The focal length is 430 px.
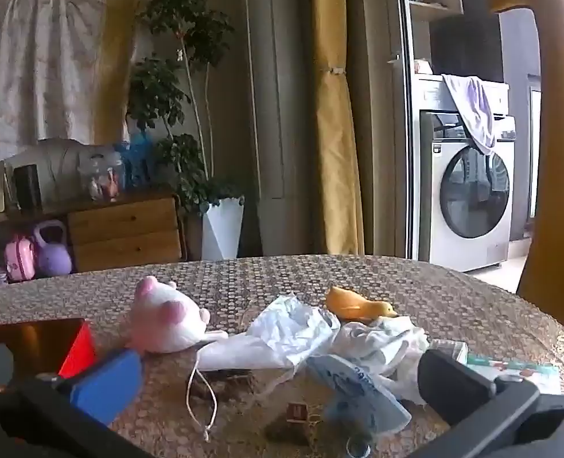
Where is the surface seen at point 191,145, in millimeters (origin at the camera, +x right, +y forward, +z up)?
(-428, 1980, 401)

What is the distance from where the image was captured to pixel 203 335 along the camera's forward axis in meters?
0.53

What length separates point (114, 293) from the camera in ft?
2.41

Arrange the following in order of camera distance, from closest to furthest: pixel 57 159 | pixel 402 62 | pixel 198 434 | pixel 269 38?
1. pixel 198 434
2. pixel 402 62
3. pixel 269 38
4. pixel 57 159

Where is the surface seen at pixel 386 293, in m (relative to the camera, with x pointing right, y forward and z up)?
(0.169, 0.671, -0.104)

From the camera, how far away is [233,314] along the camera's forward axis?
0.64 metres

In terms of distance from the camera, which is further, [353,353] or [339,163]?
[339,163]

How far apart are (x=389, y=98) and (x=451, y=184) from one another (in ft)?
1.72

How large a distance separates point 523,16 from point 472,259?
1.46m

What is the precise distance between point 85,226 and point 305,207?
1000 mm

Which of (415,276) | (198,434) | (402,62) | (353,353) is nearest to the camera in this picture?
(198,434)

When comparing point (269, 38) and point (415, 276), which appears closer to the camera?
point (415, 276)

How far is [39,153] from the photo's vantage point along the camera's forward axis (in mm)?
1883

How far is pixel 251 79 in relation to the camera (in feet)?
6.26

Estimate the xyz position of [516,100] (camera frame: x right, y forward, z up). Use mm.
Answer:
(1291, 2039, 733)

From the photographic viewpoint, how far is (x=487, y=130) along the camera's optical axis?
185.6cm

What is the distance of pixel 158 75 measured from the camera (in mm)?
1778

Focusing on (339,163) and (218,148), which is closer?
(339,163)

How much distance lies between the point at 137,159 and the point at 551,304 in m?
1.87

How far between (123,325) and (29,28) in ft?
5.93

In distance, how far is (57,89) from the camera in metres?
1.74

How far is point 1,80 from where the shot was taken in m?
1.62

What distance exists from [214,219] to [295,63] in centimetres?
79.2
